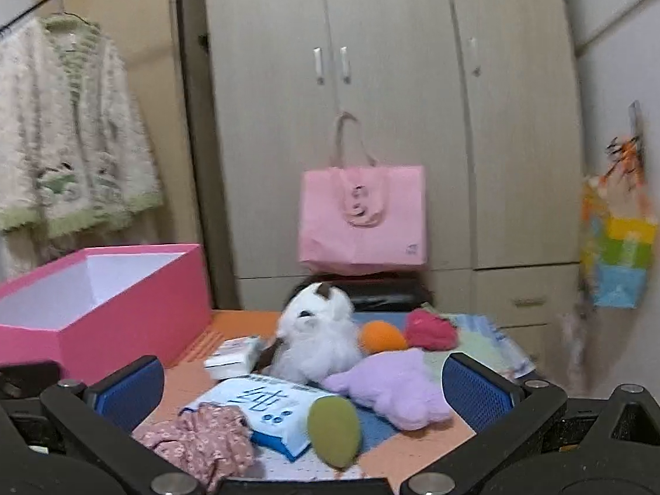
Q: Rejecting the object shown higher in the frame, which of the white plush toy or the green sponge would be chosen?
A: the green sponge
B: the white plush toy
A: A
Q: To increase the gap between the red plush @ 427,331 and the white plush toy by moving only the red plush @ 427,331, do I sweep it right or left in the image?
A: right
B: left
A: A
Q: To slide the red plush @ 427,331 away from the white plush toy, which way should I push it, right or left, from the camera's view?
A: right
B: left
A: A
